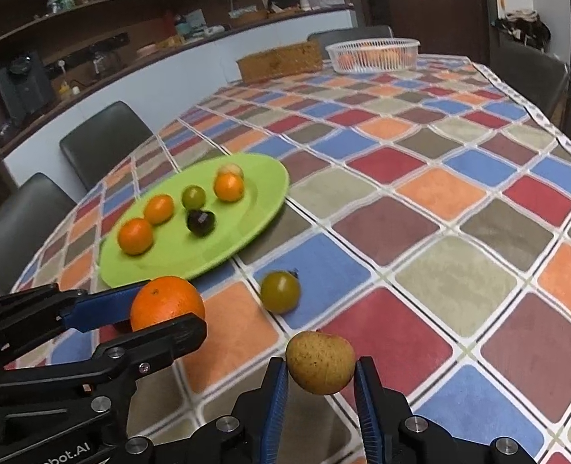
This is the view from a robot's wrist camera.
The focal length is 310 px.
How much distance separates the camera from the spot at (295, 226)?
27 cm
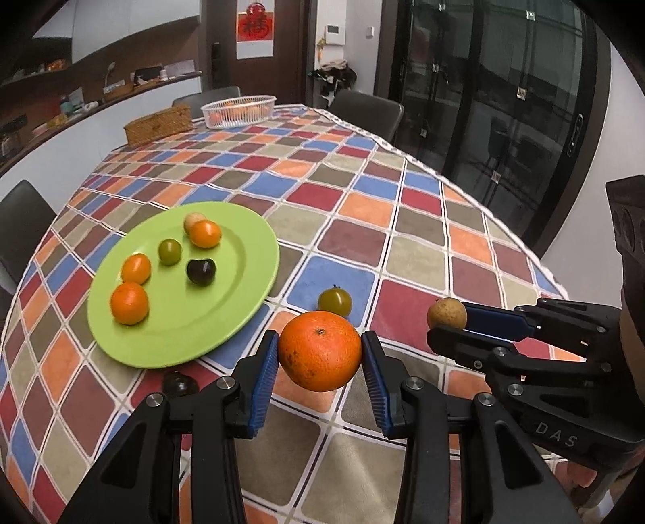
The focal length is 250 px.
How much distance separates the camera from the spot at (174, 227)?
27 cm
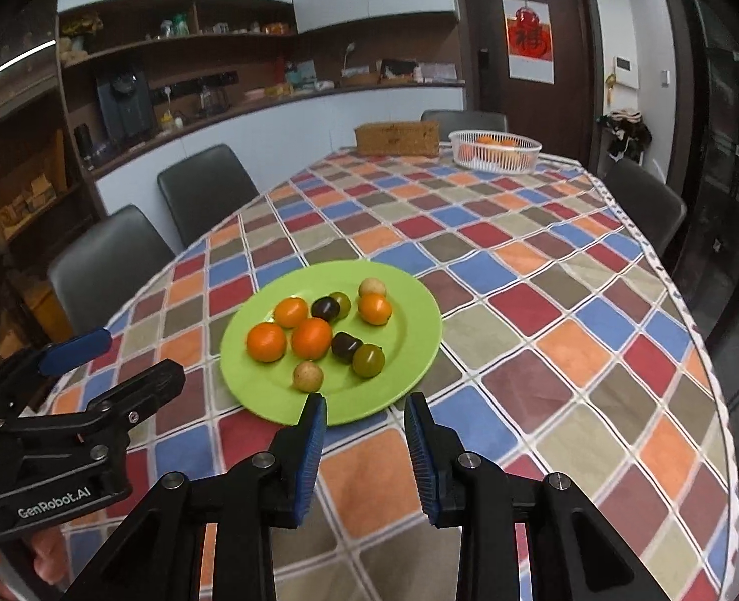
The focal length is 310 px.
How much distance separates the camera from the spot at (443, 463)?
8 cm
